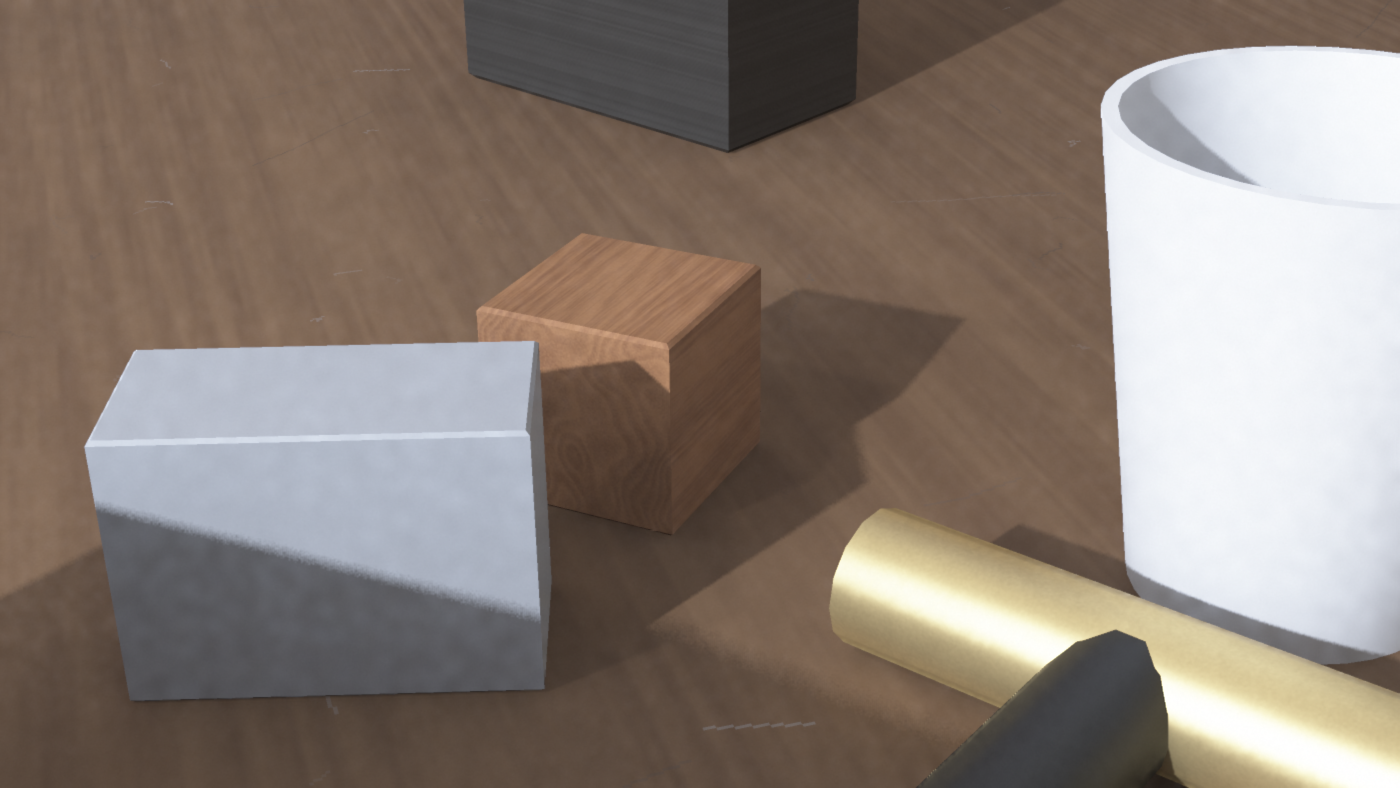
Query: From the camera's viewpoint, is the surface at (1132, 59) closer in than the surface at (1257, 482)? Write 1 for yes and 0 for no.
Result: 0
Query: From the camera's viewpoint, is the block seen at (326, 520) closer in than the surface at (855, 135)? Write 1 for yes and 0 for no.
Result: 1
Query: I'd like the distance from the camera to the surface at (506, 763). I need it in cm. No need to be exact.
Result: 33 cm
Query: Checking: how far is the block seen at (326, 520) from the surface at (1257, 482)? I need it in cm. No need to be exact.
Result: 16 cm
